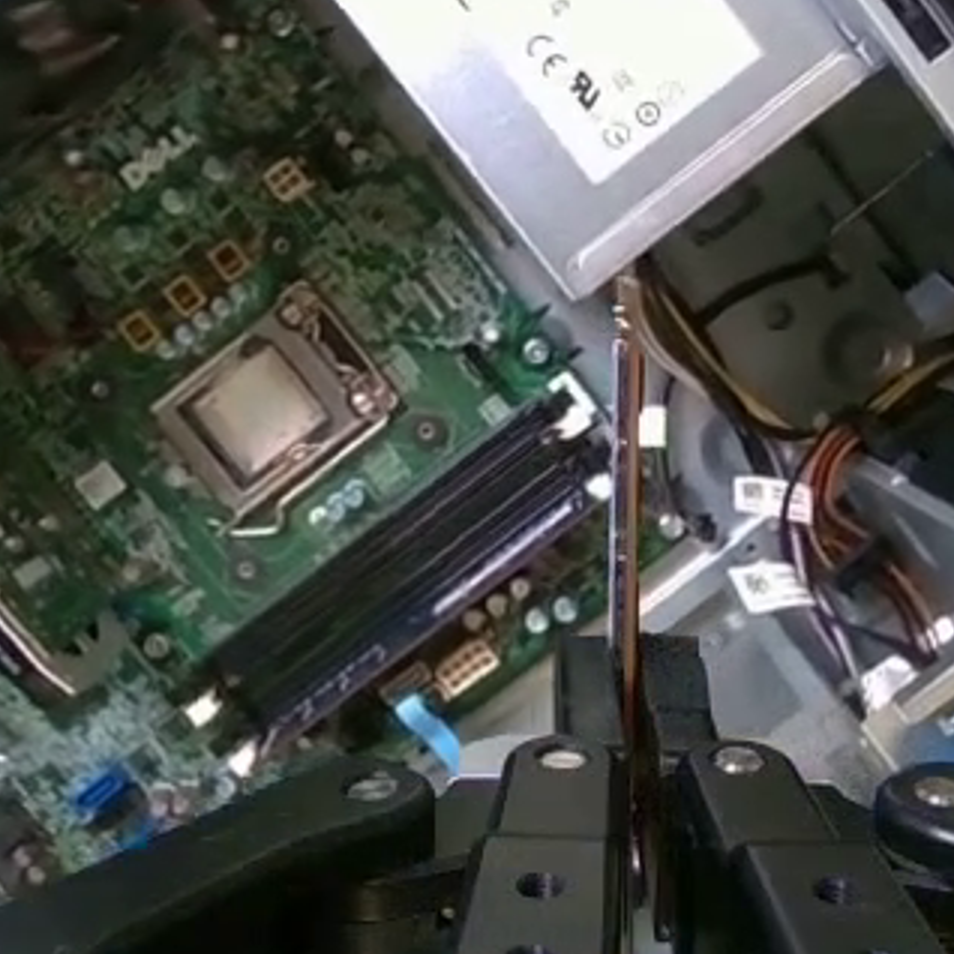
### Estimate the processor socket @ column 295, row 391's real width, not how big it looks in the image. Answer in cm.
6.7 centimetres

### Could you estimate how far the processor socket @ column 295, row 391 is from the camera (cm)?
38.0 centimetres

